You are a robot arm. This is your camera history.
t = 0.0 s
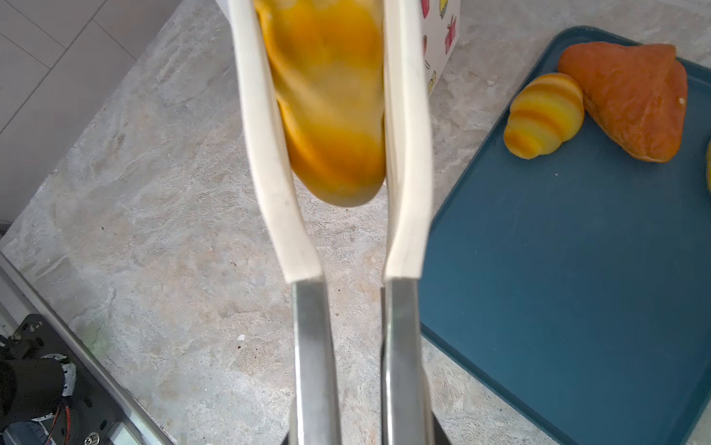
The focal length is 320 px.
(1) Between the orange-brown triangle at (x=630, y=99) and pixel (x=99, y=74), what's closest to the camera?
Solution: The orange-brown triangle at (x=630, y=99)
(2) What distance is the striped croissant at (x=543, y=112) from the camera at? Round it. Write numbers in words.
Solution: Thirty-three centimetres
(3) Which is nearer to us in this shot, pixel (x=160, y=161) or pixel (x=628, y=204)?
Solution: Pixel (x=628, y=204)
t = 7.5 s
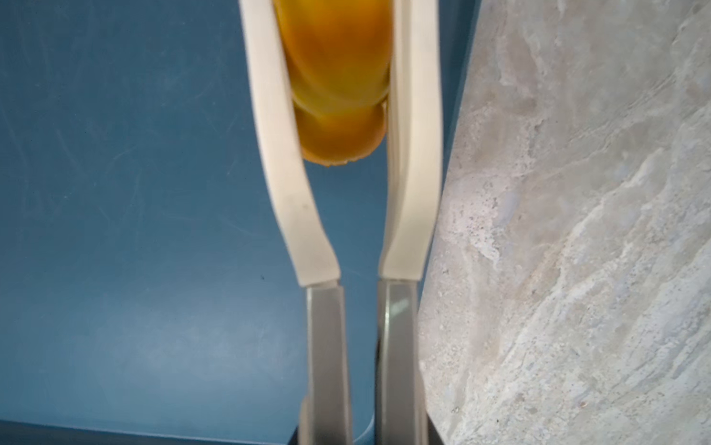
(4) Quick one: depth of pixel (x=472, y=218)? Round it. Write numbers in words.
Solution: Eighteen centimetres
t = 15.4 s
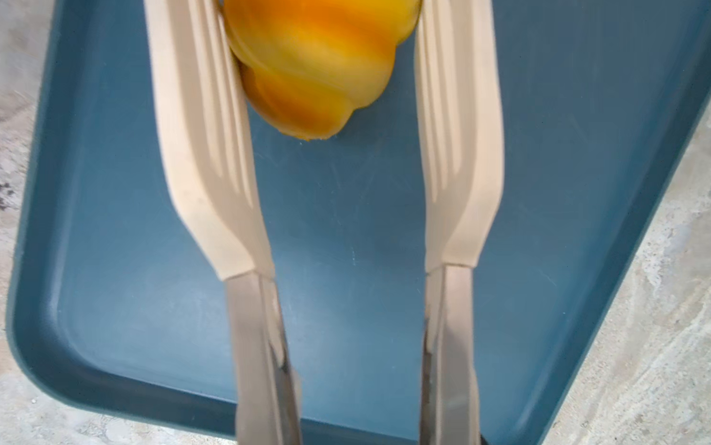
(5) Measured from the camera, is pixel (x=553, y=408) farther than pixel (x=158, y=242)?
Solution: Yes
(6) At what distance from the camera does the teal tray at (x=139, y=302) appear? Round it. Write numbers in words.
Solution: Fifteen centimetres
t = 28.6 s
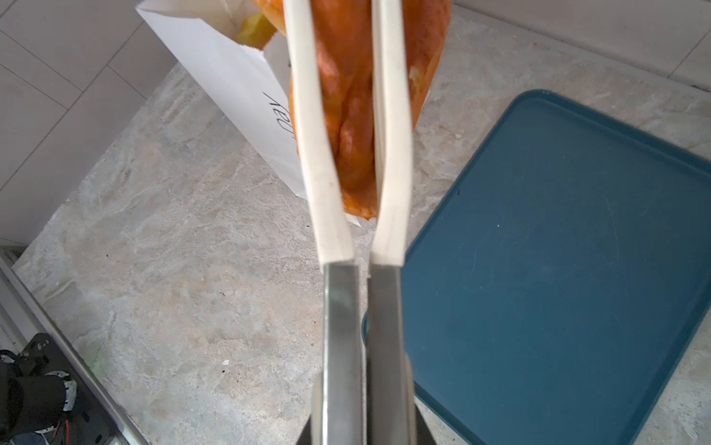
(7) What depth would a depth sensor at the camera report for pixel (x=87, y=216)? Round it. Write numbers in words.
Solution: Fifty-three centimetres
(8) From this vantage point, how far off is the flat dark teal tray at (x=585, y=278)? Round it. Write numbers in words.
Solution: Thirty-four centimetres
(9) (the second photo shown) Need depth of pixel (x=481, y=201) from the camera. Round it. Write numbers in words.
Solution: Eighteen centimetres
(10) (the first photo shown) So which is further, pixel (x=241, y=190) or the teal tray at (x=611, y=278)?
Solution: Pixel (x=241, y=190)
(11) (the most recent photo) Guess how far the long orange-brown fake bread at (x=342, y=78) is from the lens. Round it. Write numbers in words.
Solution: Nine centimetres
